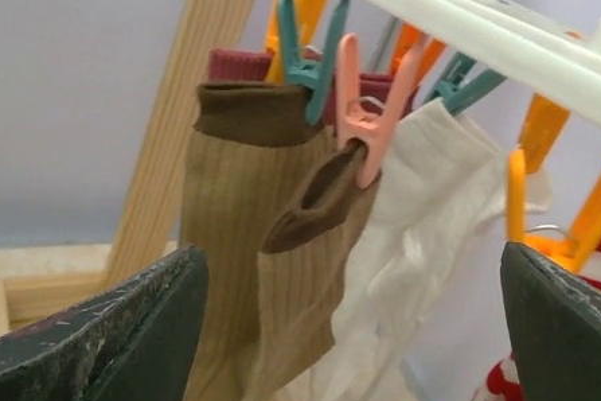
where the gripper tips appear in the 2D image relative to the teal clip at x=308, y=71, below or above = below
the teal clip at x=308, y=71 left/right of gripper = left
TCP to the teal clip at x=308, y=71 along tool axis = 9.9 cm
